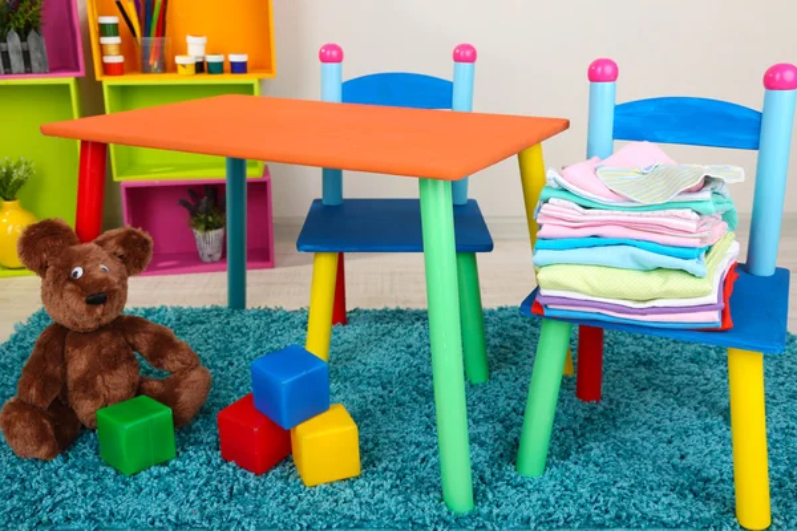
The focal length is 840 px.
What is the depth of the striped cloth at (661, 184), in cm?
111.1
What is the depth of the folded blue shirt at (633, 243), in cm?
108.1
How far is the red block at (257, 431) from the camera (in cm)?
129.0
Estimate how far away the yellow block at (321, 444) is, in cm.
124.7
